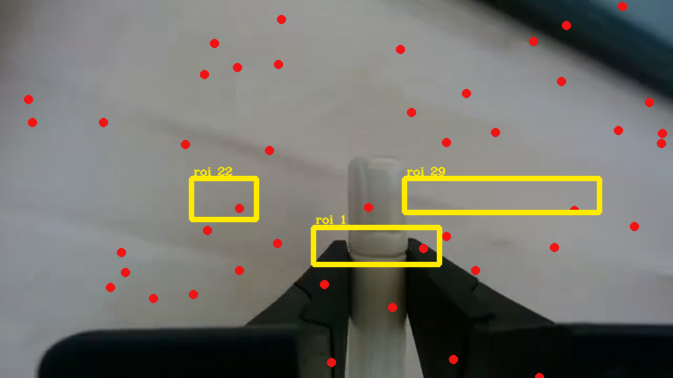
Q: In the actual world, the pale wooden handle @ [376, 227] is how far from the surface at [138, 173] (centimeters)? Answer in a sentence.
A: The actual distance between the pale wooden handle @ [376, 227] and the surface at [138, 173] is close to 10.1cm.
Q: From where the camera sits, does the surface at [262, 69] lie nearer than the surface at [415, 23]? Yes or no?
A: yes
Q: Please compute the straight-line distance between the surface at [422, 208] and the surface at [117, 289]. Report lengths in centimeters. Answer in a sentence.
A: The distance of the surface at [422, 208] from the surface at [117, 289] is about 13.4cm.
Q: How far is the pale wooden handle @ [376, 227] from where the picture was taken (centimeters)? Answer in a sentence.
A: The distance between the lens and the pale wooden handle @ [376, 227] is 8.9cm.
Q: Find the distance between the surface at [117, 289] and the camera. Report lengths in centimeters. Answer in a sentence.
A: Judging by eye, the surface at [117, 289] is 12.8cm from the camera.
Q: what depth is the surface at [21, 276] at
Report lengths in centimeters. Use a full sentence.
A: The distance between the camera and the surface at [21, 276] comes out to 12.0cm.
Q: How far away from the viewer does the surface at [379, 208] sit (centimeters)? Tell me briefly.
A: The depth at the surface at [379, 208] is 8.9cm.
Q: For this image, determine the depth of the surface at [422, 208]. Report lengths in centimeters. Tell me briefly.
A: From the lens, the surface at [422, 208] is about 16.8cm away.
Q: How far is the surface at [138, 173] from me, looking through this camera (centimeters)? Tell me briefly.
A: The depth at the surface at [138, 173] is 13.3cm.
